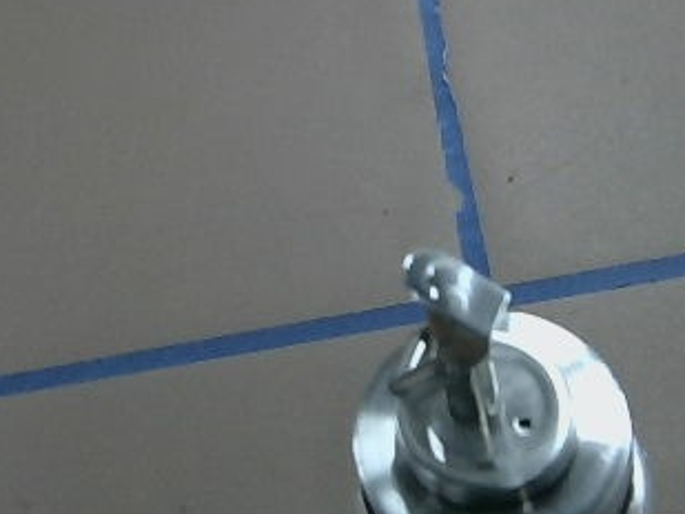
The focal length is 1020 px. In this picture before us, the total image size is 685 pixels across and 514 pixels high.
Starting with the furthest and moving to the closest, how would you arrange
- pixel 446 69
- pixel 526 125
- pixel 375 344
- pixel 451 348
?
1. pixel 446 69
2. pixel 526 125
3. pixel 375 344
4. pixel 451 348

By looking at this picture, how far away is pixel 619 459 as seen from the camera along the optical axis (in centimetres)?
18.3

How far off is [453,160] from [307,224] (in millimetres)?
70

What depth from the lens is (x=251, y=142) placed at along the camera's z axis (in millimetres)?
474

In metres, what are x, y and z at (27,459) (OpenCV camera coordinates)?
(-0.120, 0.077, 0.399)

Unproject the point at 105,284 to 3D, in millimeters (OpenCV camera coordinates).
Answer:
(-101, 12, 441)

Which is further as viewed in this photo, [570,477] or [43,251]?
[43,251]

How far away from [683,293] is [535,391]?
221 mm

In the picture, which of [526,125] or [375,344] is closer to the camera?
[375,344]

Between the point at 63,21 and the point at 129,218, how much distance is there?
15.4cm

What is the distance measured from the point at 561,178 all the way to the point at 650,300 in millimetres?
69

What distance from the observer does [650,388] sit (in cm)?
36.6

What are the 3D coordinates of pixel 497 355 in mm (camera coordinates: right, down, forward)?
(29, 18, 190)

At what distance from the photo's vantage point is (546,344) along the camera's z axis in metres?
0.193

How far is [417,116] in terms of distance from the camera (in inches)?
18.24

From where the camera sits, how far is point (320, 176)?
453 millimetres

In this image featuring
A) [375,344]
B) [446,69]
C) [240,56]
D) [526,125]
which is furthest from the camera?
[240,56]

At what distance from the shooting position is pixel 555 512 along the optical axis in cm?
17.9

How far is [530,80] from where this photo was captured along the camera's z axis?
1.515ft

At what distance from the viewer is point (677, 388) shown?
14.31 inches

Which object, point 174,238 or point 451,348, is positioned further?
point 174,238

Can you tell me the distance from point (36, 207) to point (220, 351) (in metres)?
0.129

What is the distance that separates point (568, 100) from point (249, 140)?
0.481 ft
